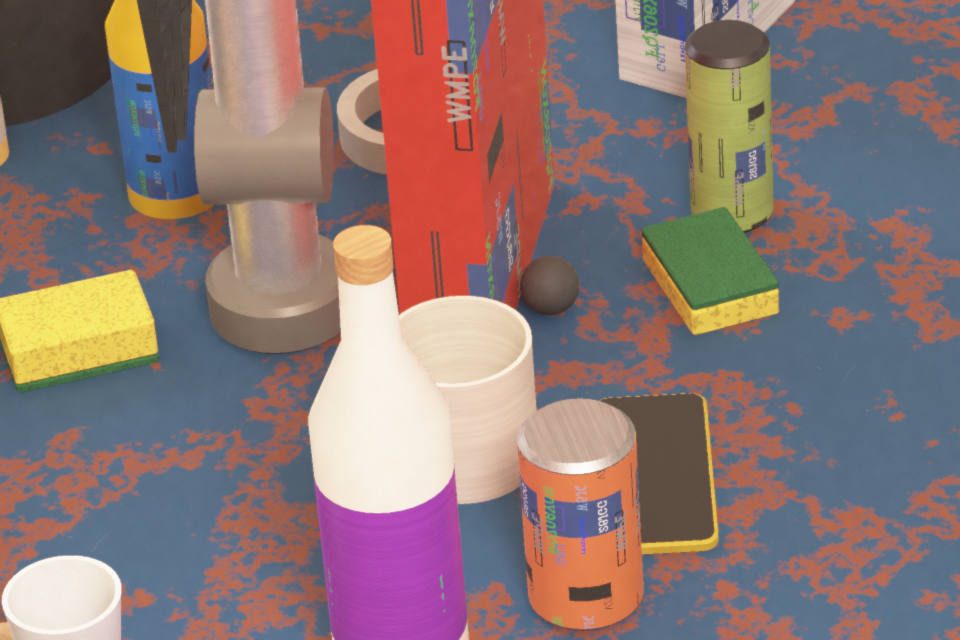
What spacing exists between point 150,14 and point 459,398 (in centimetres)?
37.6

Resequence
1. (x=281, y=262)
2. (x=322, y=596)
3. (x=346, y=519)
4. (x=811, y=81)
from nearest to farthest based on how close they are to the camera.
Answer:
(x=346, y=519), (x=322, y=596), (x=281, y=262), (x=811, y=81)

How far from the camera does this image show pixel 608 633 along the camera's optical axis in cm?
236.8

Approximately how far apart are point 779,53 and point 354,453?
723 millimetres

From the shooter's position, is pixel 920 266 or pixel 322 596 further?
pixel 920 266

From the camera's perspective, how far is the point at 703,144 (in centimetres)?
262.9

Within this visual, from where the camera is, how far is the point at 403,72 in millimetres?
2439

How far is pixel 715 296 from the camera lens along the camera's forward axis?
2573 millimetres

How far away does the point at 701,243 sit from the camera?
261.8 cm

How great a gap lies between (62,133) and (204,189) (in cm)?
29.9

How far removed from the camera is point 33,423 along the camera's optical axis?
2.555 meters

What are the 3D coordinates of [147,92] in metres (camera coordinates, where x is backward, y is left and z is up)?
(-2.661, 0.212, 0.145)

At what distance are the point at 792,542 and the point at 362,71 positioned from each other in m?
0.580

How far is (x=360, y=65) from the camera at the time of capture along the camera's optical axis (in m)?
2.851

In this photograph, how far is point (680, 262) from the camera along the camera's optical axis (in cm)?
260.4

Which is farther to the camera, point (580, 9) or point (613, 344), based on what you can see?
point (580, 9)

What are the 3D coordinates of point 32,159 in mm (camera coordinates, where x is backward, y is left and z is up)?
(-2785, 298, 107)
